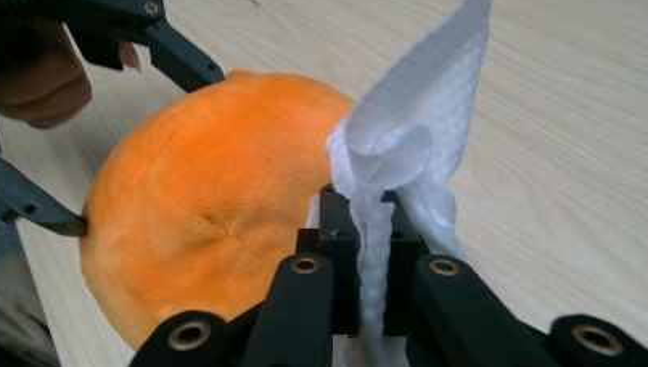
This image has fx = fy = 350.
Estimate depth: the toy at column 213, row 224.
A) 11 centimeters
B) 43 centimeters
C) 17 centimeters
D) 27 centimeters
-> A) 11 centimeters
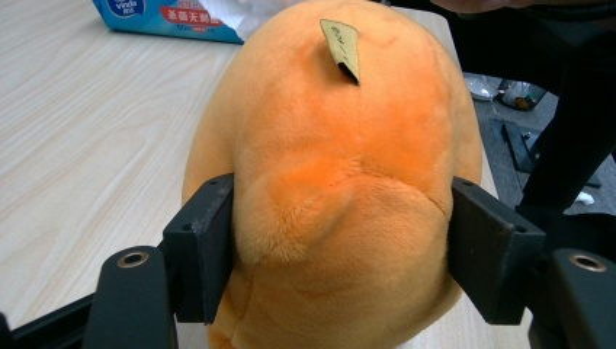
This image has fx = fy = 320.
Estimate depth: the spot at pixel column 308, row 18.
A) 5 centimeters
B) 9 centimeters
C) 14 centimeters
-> B) 9 centimeters
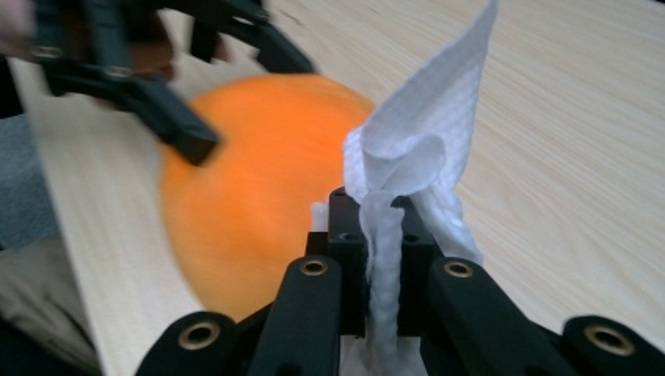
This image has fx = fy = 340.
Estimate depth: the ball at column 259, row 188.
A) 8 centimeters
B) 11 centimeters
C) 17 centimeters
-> B) 11 centimeters
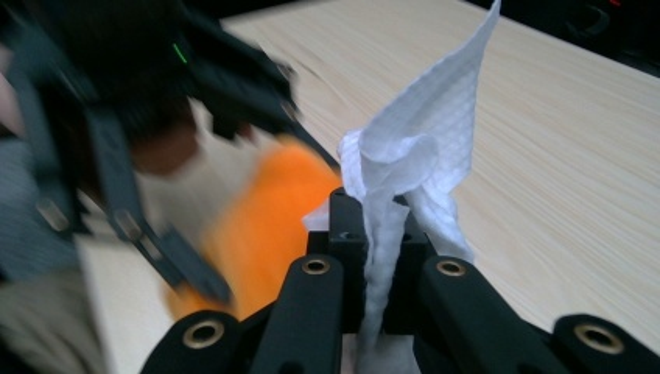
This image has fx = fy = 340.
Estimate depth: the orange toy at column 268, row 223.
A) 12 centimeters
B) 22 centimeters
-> A) 12 centimeters
